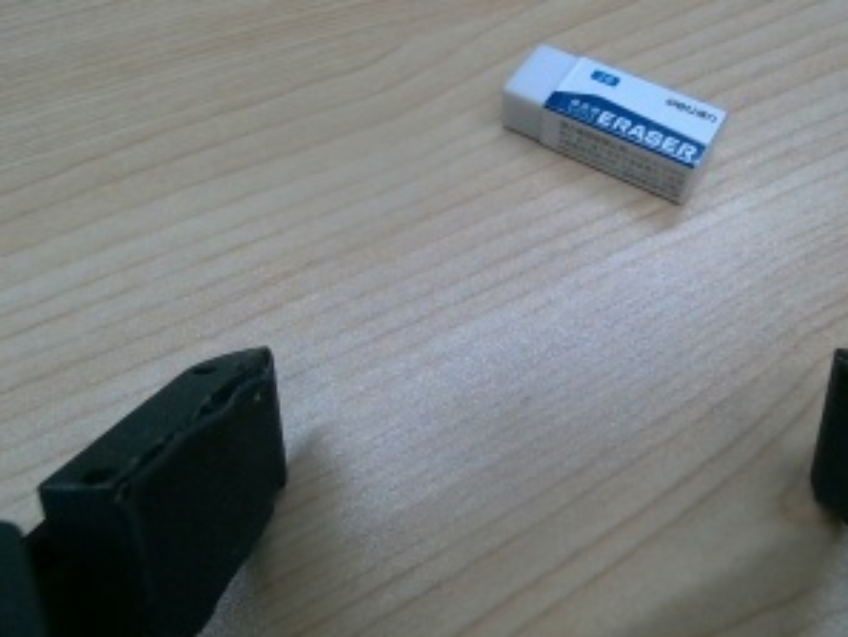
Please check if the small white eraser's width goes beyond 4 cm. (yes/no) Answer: no
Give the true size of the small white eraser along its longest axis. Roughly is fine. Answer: 4 cm
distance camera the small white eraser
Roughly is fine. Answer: 12 cm
